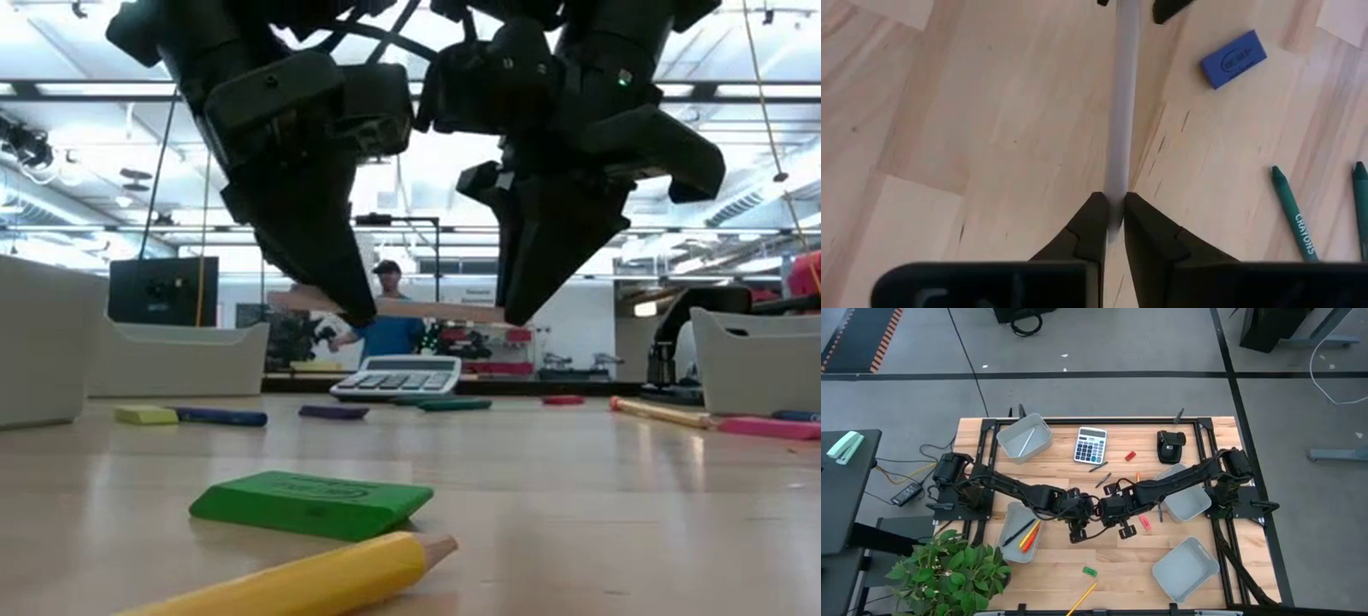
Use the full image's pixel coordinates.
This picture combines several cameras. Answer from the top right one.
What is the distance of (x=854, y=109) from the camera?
143 millimetres

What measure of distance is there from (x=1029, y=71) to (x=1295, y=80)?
18.4cm

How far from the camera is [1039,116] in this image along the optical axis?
0.529ft

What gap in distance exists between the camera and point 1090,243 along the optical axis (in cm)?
6.5

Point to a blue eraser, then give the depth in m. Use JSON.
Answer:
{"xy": [1233, 59], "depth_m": 0.178}

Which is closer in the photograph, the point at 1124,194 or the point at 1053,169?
the point at 1124,194

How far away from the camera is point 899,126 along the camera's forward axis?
147 mm

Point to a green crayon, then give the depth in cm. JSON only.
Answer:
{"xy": [1293, 209], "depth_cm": 19.1}

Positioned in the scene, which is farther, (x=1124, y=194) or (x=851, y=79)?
(x=851, y=79)

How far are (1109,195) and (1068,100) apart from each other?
8.0 cm

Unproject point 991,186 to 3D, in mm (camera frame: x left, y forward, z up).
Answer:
(58, 157, -17)

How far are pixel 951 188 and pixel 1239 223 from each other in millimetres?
186

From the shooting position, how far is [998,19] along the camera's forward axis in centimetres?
15.5

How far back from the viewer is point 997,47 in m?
0.15

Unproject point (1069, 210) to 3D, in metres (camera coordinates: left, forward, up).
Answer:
(0.014, 0.167, -0.032)

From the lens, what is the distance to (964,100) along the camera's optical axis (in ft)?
0.50

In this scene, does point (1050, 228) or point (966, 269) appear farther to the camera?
point (1050, 228)

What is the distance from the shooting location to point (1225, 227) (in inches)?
7.38

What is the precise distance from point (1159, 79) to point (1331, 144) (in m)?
0.14
